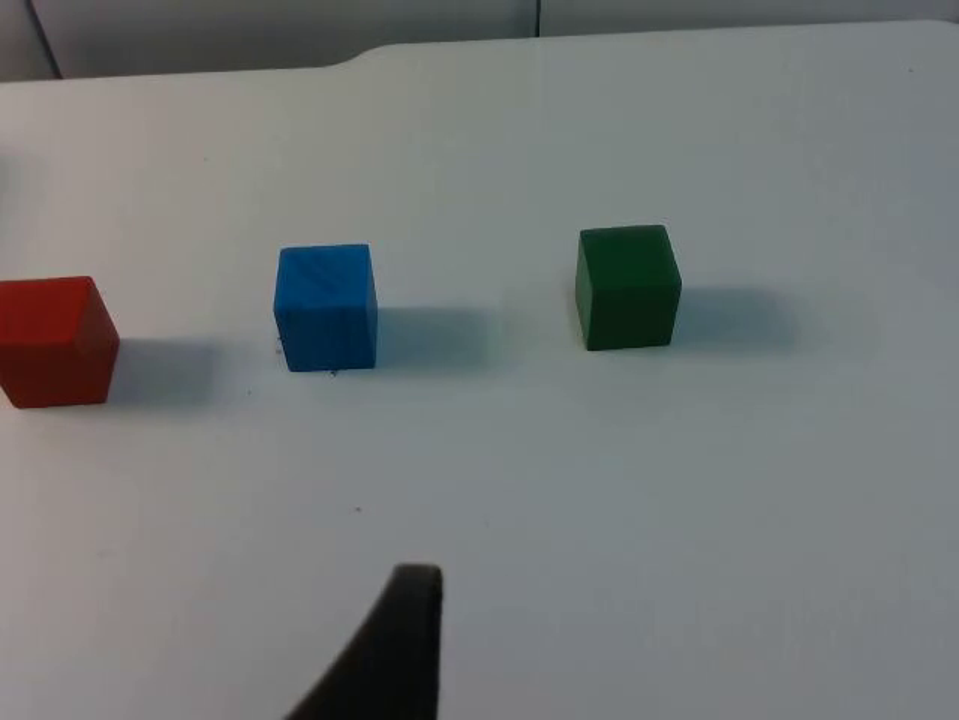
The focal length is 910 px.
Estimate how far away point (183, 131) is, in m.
0.68
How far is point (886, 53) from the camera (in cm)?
72.1
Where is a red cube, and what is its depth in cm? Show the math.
Location: (54, 341)
Opposite edges: (54, 278), (62, 405)
Size in pixels = sqrt((62 - 54)^2 + (405 - 278)^2) = 127 px
Real size: about 6.9 cm
Distance = focal length * real size / size in pixels = 910 * 6.9 / 127 = 49.4 cm
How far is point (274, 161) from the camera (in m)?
0.65
